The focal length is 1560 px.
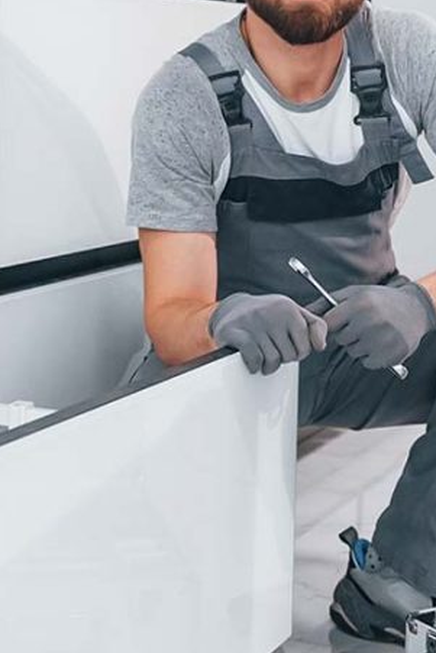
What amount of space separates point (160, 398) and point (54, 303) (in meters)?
0.60

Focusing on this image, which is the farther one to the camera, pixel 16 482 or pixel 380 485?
pixel 380 485

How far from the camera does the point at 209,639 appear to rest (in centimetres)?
138

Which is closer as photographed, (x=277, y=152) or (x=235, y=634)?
(x=235, y=634)

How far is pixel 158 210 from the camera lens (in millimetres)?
1677

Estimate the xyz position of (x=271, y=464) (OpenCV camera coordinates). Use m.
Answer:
(0.05, 0.13, 1.47)

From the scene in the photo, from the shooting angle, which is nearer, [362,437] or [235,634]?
[235,634]

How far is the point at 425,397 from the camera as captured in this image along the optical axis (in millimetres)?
1867

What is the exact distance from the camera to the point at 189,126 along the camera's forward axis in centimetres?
171

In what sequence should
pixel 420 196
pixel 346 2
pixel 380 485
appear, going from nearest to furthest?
pixel 346 2
pixel 380 485
pixel 420 196

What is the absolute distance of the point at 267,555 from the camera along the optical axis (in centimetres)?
149

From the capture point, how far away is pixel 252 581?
146cm

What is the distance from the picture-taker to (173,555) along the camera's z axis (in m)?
1.29

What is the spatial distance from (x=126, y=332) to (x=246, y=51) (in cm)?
40

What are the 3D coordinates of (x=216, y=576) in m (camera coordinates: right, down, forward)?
(0.00, 0.22, 1.38)

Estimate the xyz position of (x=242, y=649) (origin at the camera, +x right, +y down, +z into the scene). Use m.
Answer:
(0.02, 0.30, 1.46)

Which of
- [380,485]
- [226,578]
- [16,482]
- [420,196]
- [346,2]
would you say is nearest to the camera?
[16,482]

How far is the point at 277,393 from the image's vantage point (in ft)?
4.82

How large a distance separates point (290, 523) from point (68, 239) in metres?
0.51

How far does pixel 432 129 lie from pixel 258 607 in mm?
639

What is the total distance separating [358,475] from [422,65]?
92 cm

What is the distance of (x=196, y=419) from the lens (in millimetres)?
1302

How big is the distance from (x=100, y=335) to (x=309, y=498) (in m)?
0.63
